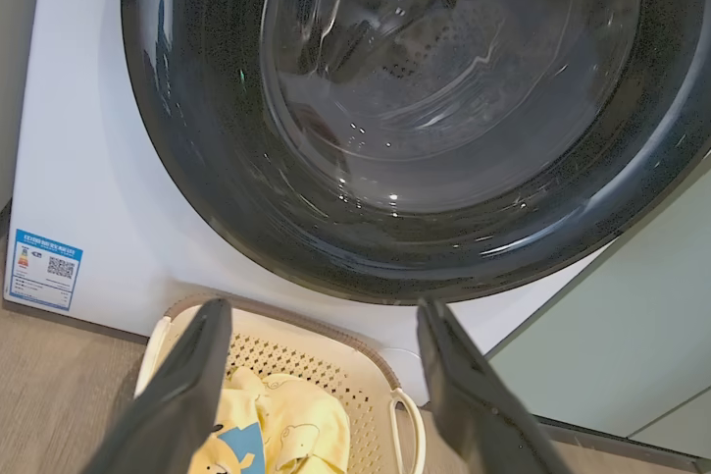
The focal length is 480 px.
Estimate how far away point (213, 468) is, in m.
0.47
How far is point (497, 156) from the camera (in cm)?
45.6
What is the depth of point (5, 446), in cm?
49.1
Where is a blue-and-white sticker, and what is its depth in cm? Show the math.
Location: (43, 268)
Edges: (11, 264), (76, 279)
Size in the image = √((76 - 11)² + (279 - 264)²) = 67 px
Physical size ≈ 7.2 cm
Distance from the camera = focal length × physical size / size in the image = 480 × 7.2 / 67 = 51.6 cm
